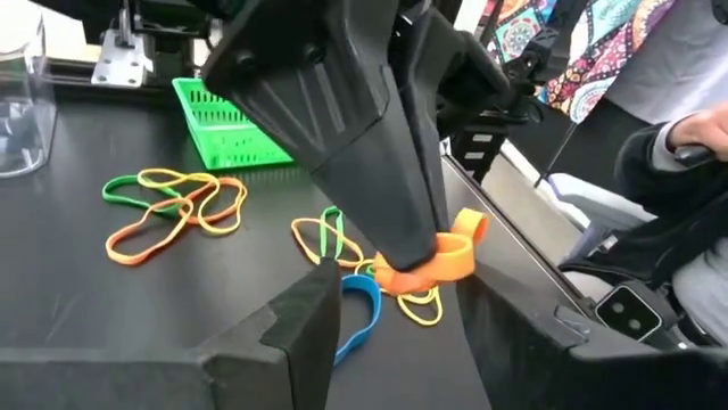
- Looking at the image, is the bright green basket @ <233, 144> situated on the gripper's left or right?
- left
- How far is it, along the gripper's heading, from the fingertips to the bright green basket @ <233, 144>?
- 279 mm
